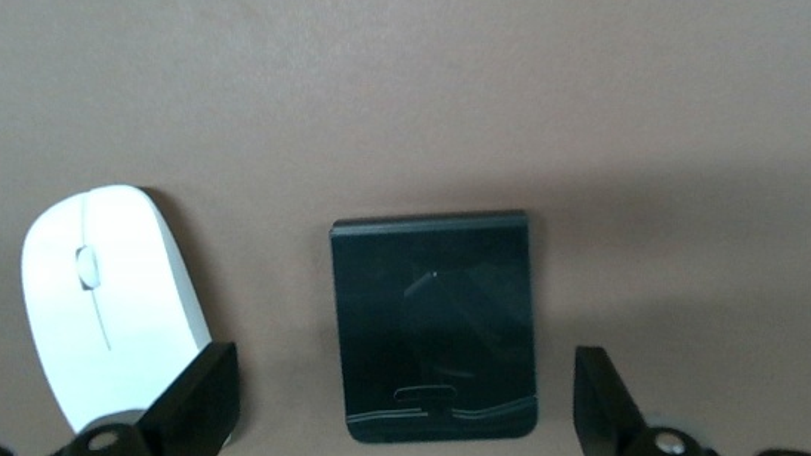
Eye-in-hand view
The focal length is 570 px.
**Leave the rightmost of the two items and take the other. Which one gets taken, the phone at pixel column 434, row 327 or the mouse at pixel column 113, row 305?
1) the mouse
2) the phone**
1) the mouse

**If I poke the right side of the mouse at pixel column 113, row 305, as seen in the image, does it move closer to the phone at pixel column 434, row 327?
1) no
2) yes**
1) no

